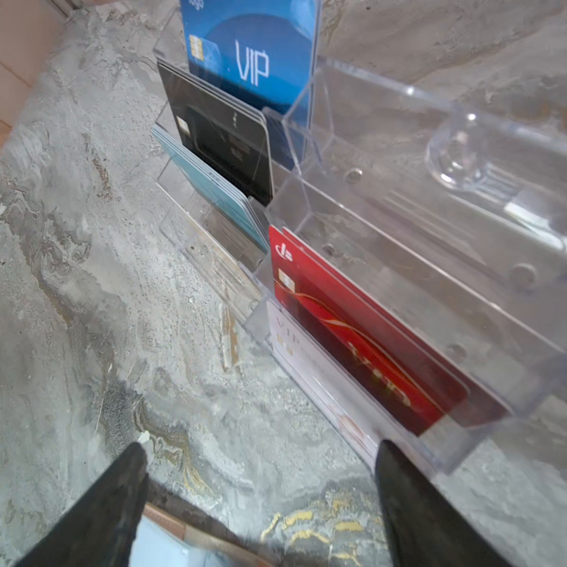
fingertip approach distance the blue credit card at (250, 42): 8.6 cm
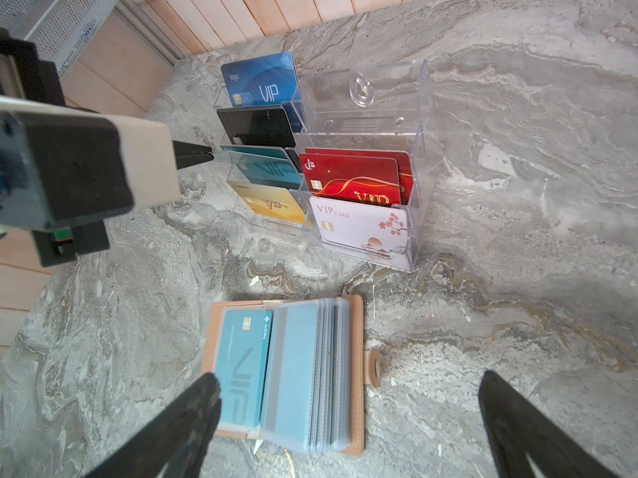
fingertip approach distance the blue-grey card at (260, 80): 20.0 cm
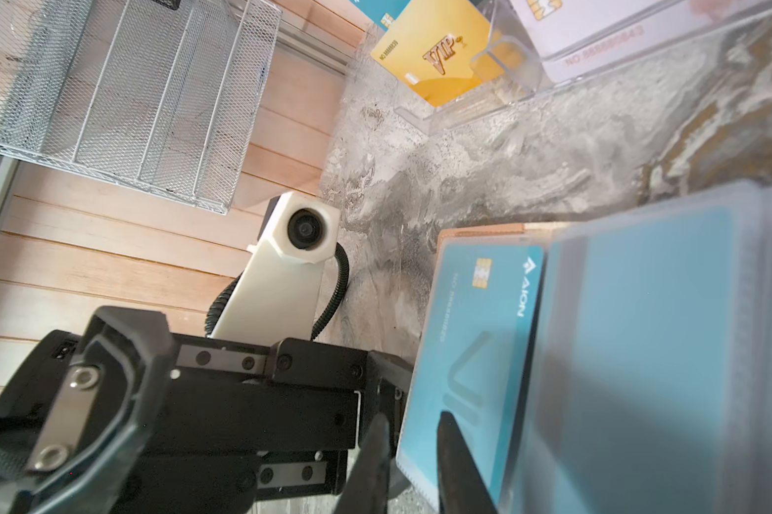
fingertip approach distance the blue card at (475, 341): 3.1 cm
